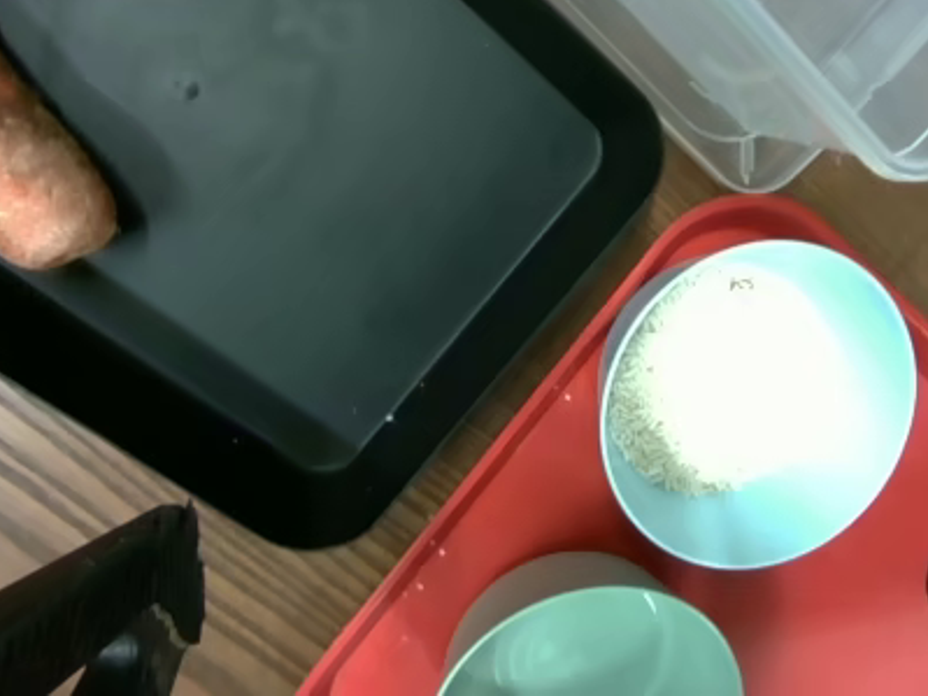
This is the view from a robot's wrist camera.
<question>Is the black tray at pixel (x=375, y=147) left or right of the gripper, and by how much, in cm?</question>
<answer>For the black tray at pixel (x=375, y=147): 6.8cm left.</answer>
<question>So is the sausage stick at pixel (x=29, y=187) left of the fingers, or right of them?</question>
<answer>I'm going with left.</answer>
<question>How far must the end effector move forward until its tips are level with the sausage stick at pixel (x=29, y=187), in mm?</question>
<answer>The sausage stick at pixel (x=29, y=187) is 130mm ahead.</answer>
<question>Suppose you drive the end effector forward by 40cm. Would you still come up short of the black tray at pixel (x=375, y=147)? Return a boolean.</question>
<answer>false</answer>
